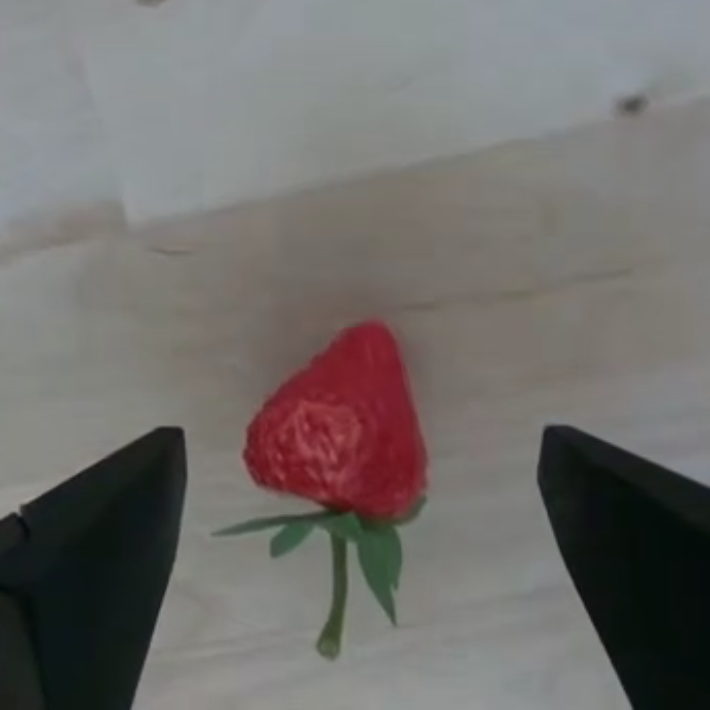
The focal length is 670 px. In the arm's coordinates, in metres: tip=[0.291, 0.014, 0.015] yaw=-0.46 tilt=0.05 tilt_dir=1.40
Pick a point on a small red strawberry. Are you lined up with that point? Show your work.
Small red strawberry: at (338, 416)
Where the gripper would land: (369, 461)
Gap right in the image ≈ -0.005 m
Gap up in the image ≈ 0.008 m
Image right, in the arm's axes = (cos(yaw), sin(yaw)) = (cos(-0.46), sin(-0.46)) = (0.896, -0.444)
Image up, in the arm's axes = (-sin(yaw), cos(yaw)) = (0.444, 0.896)
Move = gap right × image right + gap up × image up = -0.005 × (0.896, -0.444) + 0.008 × (0.444, 0.896) = (-0.001, 0.009) m
Target = tip + move = (0.291, 0.014) + (-0.001, 0.009) = (0.290, 0.023) m
Length of the move = √((-0.001)² + 0.009²) = 0.009 m
Lined up (within 0.02 m)? 0.009 < 0.02, so yes
